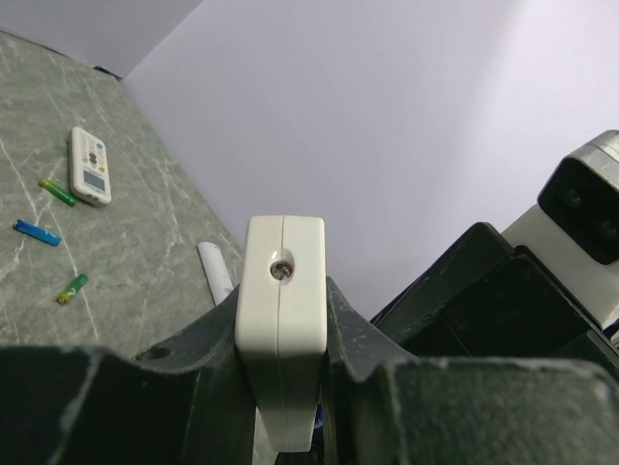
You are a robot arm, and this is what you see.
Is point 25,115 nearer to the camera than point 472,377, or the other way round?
Point 472,377 and point 25,115 differ in depth, and the closer of them is point 472,377.
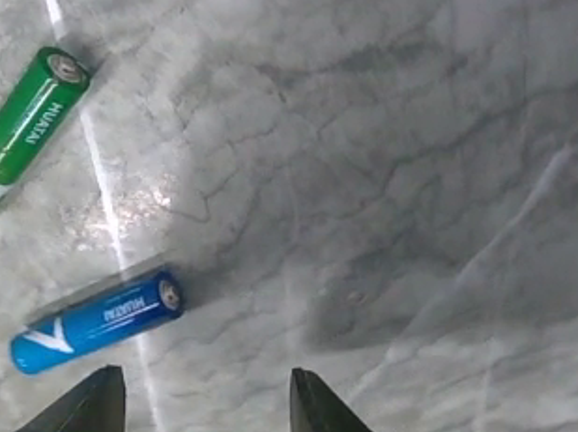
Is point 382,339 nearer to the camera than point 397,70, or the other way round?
Point 397,70 and point 382,339 differ in depth, and the closer of them is point 397,70.
